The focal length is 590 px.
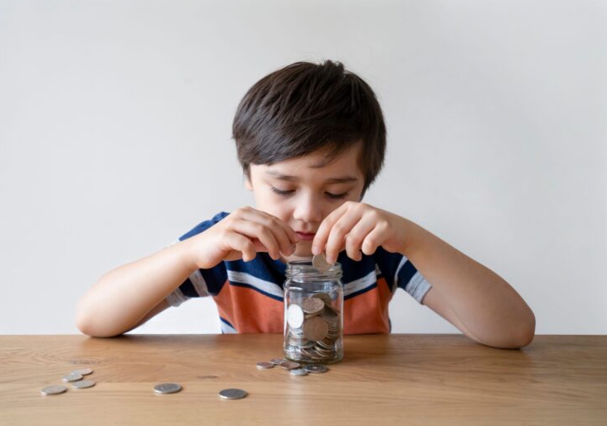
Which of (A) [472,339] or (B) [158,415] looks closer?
(B) [158,415]

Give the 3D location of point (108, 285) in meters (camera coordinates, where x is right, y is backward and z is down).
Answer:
(-0.35, -1.07, 0.13)

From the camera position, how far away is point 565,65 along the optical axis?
198 cm

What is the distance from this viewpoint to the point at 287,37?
77.4 inches

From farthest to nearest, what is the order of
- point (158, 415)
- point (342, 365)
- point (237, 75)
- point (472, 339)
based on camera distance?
1. point (237, 75)
2. point (472, 339)
3. point (342, 365)
4. point (158, 415)

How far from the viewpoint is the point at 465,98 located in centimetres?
197

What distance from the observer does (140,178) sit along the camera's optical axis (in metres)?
1.99

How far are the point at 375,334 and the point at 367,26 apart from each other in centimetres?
125

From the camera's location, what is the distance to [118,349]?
3.05 feet

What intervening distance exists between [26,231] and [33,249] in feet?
0.21

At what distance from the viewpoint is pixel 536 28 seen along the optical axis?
1.97 m

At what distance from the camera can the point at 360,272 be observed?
124cm

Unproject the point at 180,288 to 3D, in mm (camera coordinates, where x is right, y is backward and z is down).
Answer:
(-248, -1188, 153)

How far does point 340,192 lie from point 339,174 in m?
0.04

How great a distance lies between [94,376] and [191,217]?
1.23 metres

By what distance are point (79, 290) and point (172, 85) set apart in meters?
0.77

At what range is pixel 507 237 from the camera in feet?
6.48

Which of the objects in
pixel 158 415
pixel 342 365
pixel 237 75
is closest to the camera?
pixel 158 415

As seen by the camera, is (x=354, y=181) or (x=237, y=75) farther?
(x=237, y=75)

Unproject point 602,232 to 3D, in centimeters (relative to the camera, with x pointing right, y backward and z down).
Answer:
(102, -200, 7)

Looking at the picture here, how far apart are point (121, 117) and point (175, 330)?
737mm

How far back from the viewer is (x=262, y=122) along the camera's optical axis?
1.12 meters

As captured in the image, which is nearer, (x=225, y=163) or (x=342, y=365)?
(x=342, y=365)
